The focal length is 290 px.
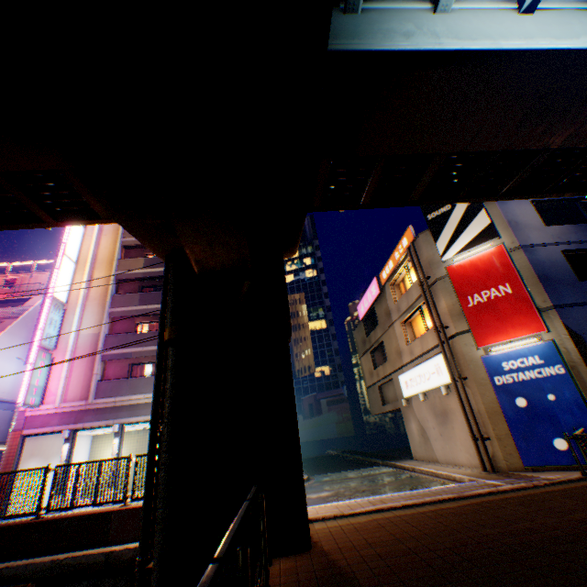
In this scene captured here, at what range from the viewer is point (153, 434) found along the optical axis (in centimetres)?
677

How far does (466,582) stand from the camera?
12.8ft

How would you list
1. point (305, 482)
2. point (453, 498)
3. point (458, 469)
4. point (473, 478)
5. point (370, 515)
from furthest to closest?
point (305, 482) > point (458, 469) > point (473, 478) > point (453, 498) > point (370, 515)

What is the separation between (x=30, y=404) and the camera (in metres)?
17.3

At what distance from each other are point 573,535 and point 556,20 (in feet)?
30.9

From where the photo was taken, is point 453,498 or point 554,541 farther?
point 453,498

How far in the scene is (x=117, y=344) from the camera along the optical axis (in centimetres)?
2016

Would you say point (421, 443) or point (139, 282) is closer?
point (421, 443)

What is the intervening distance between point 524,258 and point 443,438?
1014cm

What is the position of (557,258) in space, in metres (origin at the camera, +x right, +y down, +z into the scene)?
(11.78, -1.58, 13.12)

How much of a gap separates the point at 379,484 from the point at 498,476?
4.93 metres

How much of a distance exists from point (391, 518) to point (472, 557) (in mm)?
2768

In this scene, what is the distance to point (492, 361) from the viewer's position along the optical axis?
42.1 feet

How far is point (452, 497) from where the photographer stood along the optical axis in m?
8.00

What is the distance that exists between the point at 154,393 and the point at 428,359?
14.3 meters

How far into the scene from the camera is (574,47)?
529 cm

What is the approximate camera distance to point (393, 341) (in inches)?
840

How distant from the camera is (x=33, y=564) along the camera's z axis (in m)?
7.02

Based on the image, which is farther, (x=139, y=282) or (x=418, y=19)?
(x=139, y=282)

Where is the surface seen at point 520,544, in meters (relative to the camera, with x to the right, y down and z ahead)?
(3.73, 4.12, 4.82)

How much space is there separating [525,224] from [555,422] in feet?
28.6

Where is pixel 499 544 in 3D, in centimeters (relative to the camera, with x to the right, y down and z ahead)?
(346, 421, 493)

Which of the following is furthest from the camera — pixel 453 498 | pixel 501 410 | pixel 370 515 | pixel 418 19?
pixel 501 410
